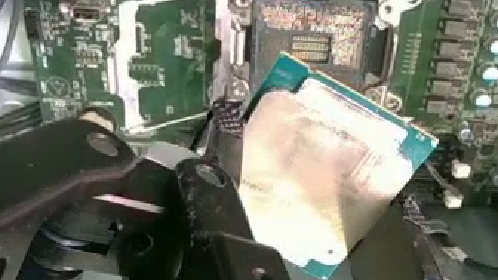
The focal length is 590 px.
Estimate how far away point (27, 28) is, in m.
0.29
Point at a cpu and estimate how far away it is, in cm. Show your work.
Position in the image: (335, 165)
Endpoints: (243, 130), (382, 211)
Apparent span = sqrt((382 - 243)^2 + (211 - 130)^2) = 161 px
Physical span: about 4.1 cm
Distance from the camera = focal length * physical span / apparent span = 590 * 4.1 / 161 = 15.0 cm
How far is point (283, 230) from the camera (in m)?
0.15
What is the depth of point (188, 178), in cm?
10.9
